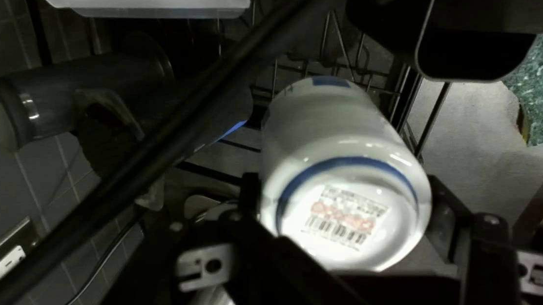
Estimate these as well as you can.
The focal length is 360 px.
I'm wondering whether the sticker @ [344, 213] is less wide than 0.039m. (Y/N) Y
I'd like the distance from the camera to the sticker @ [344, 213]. Looks like 0.143m.
